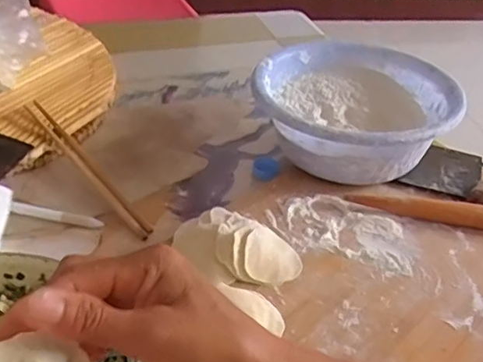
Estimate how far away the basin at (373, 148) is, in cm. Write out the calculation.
Edge pixels: (251, 83), (466, 111)
True size ≈ 25.3 cm
Size in pixels = √((466 − 251)² + (111 − 83)²) = 217 px
Focal length ≈ 560 px
Depth = focal length × true size ÷ size in pixels = 560 × 25.3 ÷ 217 = 65.3 cm
